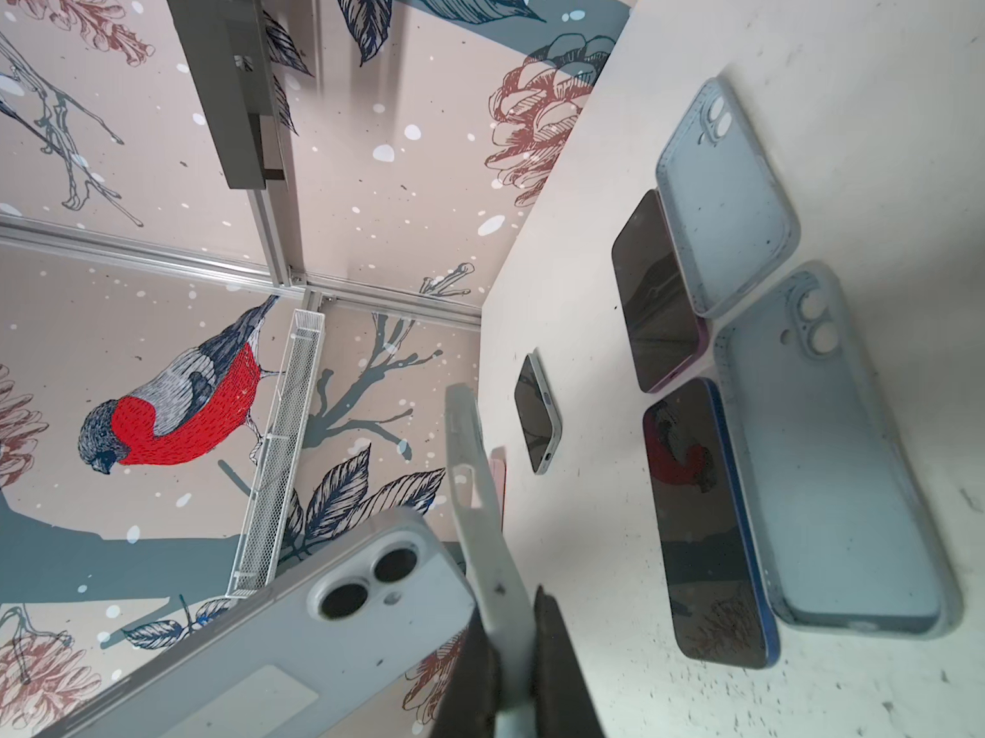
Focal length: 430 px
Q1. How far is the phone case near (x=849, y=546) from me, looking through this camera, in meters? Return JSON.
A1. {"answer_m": 0.185}

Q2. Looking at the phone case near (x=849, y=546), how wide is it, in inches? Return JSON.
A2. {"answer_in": 2.9}

